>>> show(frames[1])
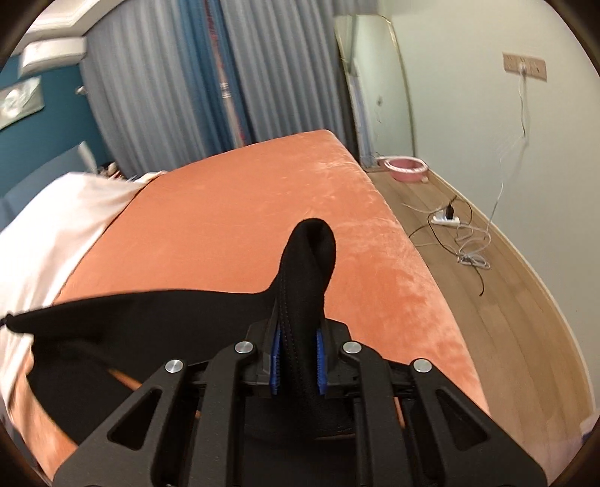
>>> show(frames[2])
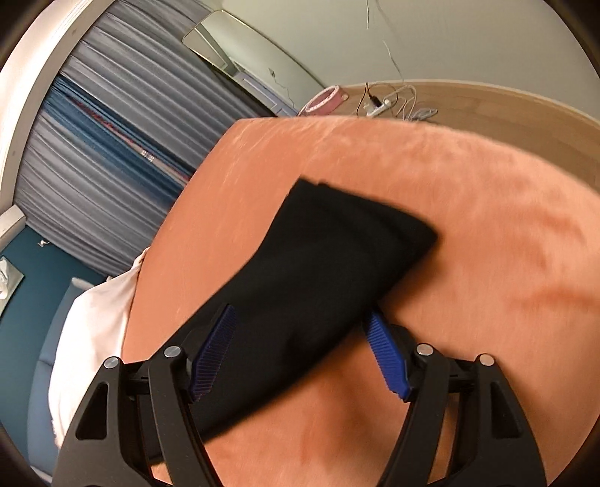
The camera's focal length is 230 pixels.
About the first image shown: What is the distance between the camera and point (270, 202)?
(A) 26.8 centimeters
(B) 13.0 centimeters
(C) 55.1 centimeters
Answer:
C
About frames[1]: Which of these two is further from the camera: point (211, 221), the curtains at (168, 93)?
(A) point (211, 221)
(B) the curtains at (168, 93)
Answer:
B
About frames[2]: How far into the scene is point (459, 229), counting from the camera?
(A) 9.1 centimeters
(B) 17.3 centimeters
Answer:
A
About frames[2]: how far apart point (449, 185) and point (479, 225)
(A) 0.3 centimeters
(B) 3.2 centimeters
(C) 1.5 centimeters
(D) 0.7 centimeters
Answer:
B
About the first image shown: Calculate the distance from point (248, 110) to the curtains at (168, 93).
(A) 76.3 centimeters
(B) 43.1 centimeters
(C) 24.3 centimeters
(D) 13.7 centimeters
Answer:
A
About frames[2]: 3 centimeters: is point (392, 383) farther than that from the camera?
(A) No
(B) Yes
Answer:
B
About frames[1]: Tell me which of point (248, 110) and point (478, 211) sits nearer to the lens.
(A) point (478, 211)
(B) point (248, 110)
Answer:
A
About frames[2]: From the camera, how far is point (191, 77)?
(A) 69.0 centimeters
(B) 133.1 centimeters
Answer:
B
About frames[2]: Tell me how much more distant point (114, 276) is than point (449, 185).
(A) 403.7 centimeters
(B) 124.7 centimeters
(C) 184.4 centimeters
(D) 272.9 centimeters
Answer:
C
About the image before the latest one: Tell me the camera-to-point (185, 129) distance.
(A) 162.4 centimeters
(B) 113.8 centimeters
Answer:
A
